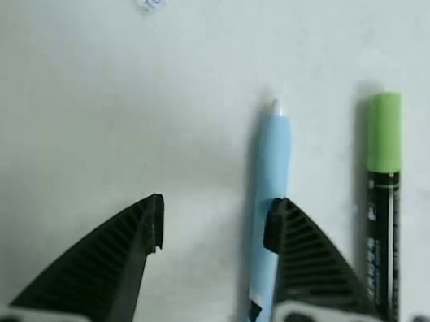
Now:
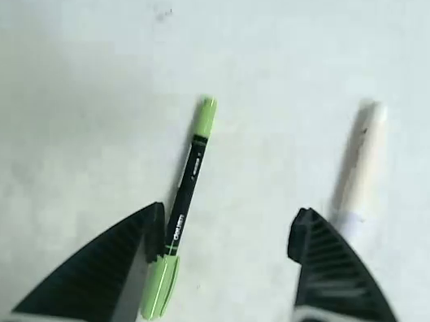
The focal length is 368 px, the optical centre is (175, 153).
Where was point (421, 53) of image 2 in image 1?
out of view
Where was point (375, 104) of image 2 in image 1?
out of view
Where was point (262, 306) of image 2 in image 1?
out of view
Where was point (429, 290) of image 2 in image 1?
out of view
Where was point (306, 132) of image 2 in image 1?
out of view
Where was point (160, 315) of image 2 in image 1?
out of view
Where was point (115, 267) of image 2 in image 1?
on the gripper
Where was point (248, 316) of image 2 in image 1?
out of view
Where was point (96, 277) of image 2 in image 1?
on the gripper
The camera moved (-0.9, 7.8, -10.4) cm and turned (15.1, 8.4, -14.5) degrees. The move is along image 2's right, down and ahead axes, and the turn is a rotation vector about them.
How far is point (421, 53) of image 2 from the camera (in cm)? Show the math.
Match in image 1: out of view, so can't triangulate
Depth: about 24.1 cm
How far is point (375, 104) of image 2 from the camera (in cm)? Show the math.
Match in image 1: out of view, so can't triangulate
Depth: about 23.8 cm
